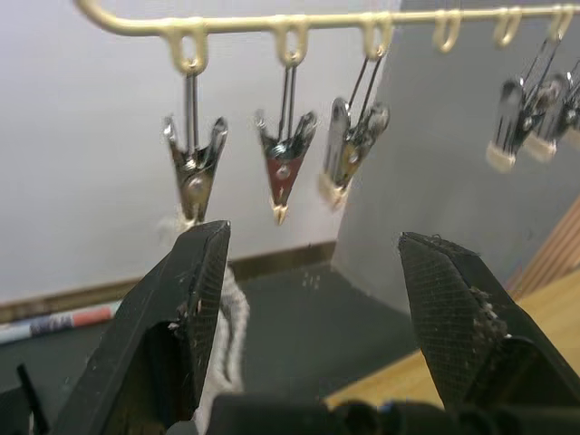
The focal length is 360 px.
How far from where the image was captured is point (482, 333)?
0.07 m

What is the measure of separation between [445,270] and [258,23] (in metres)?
0.15

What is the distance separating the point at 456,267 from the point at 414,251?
20 millimetres

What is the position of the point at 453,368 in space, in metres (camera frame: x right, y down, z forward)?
(0.034, 0.031, 0.073)

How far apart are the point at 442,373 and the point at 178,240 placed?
0.217 ft

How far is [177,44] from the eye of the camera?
165 mm

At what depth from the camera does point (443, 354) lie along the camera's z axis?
76 millimetres

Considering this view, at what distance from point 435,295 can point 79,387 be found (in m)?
0.07

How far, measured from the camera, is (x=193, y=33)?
0.16 meters

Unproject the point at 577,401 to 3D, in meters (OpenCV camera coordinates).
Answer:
(0.046, 0.030, 0.056)

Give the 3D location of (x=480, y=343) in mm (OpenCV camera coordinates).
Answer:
(36, 23, 65)

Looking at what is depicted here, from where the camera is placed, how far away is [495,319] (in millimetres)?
64

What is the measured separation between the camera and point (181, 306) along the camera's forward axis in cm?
6.4

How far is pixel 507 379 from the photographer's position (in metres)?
0.06

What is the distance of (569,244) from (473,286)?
64.0cm

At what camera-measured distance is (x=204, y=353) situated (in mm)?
73

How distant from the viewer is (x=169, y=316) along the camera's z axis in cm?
6.2

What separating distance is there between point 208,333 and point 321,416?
3.3 centimetres
